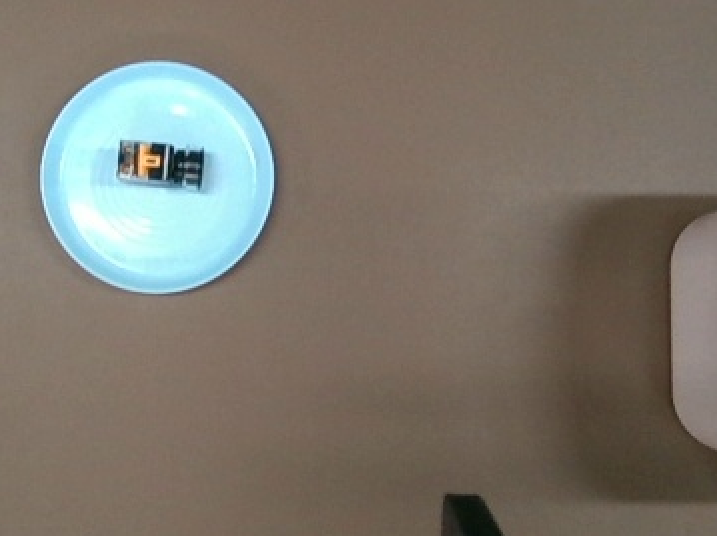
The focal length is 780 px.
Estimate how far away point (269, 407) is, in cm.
63.2
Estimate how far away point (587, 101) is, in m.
0.662
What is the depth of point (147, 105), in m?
0.636
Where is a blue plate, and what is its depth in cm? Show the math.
Location: (145, 237)
Edge pixels: (41, 178), (273, 178)
Apparent size = 273 - 41 = 232 px
True size ≈ 18.5 cm
Distance from the camera = focal length · true size / apparent size = 780 · 18.5 / 232 = 62.2 cm
